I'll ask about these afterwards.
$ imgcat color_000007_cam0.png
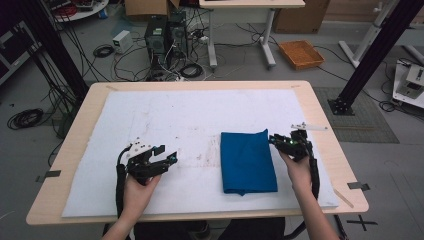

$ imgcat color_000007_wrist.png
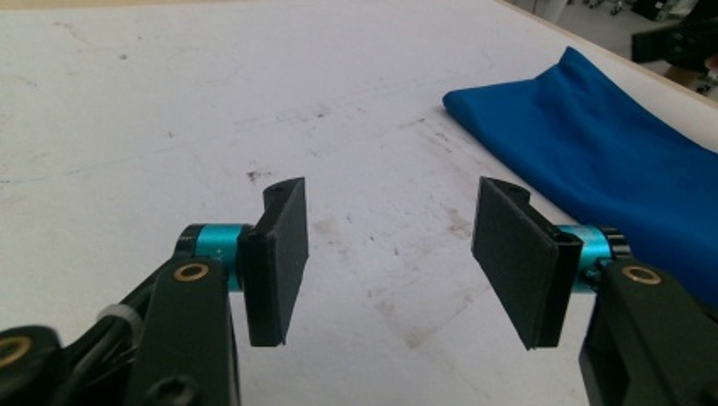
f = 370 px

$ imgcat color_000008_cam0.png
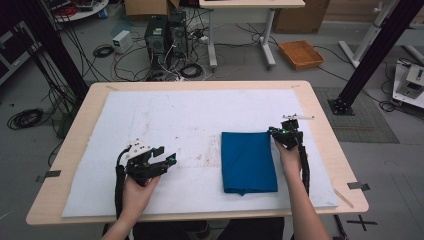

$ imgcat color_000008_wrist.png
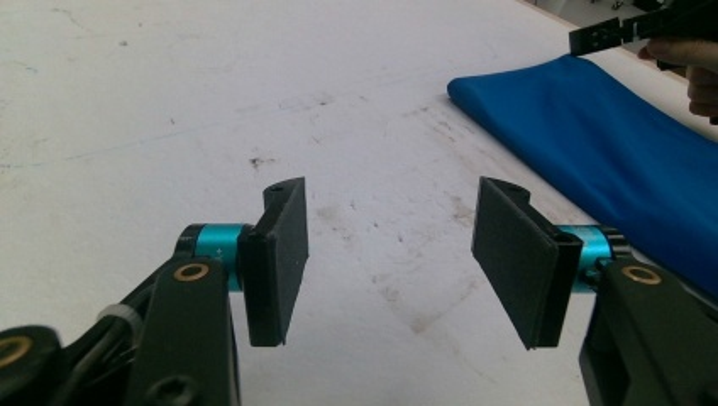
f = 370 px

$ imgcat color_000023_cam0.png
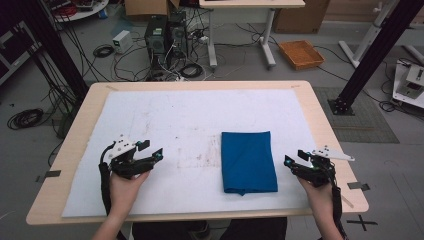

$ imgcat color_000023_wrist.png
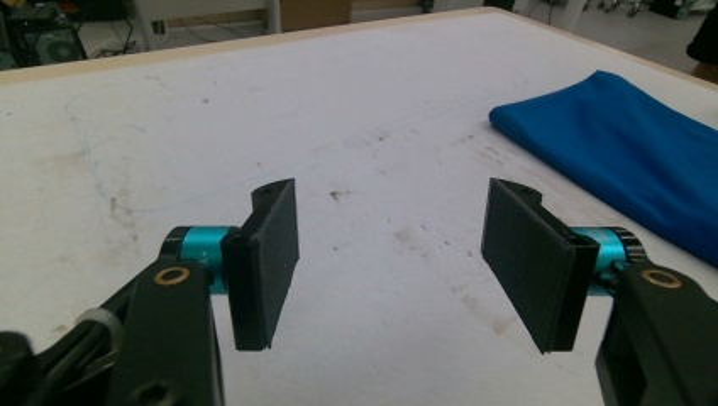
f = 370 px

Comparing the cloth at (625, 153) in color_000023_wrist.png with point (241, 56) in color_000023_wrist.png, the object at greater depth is point (241, 56) in color_000023_wrist.png.
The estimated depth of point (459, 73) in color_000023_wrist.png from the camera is 39.8 centimetres.
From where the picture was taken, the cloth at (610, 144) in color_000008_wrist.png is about 27.9 centimetres away.
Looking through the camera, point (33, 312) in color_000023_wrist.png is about 15.9 centimetres away.
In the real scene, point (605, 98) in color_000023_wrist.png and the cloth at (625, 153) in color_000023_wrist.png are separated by 8.2 centimetres, point to point.
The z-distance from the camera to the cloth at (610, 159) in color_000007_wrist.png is 27.9 centimetres.
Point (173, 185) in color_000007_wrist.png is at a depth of 18.8 centimetres.
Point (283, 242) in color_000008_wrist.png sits 8.3 centimetres from the camera.
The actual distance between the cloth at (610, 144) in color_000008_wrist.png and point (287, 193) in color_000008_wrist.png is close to 28.2 centimetres.
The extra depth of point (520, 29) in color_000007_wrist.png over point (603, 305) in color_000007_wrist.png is 41.6 centimetres.
